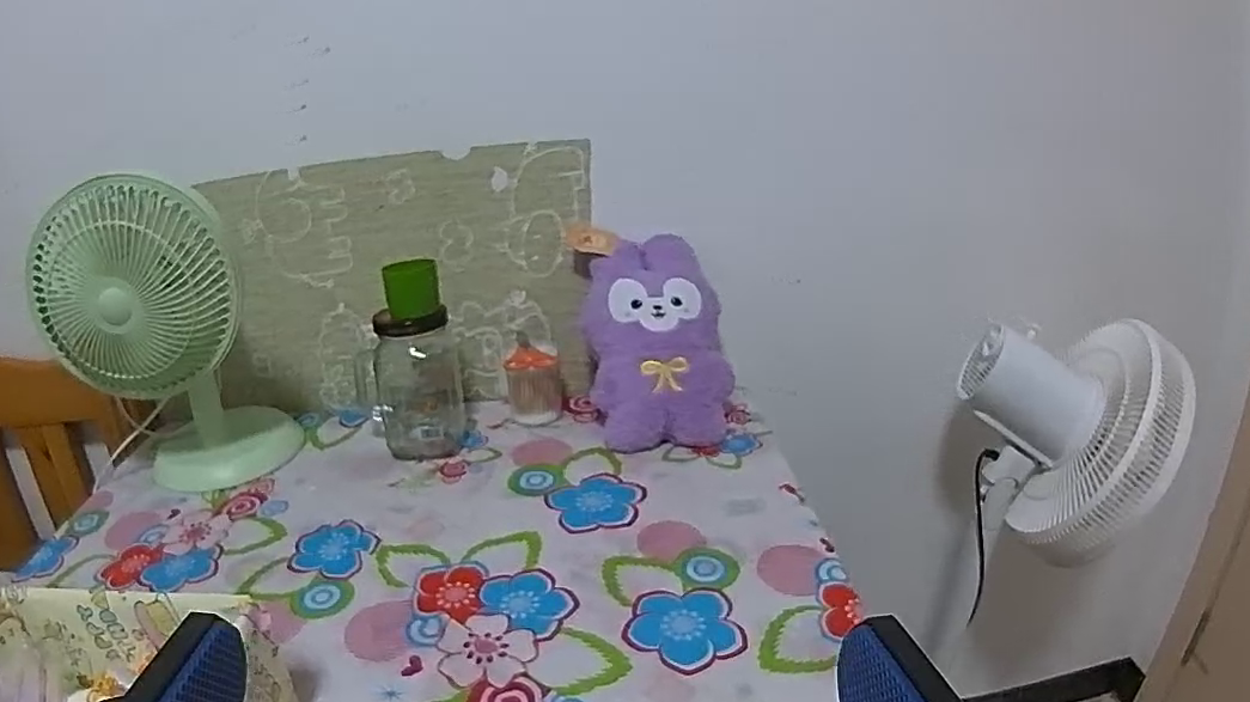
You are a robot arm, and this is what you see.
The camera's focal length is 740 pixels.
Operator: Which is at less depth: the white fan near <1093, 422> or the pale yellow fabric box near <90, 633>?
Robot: The pale yellow fabric box.
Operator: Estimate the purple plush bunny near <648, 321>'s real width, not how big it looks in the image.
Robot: Approx. 4.8 inches.
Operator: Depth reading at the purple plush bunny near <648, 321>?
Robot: Approx. 27.3 inches.
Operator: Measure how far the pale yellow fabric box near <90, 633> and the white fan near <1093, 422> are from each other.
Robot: Approx. 35.2 inches.
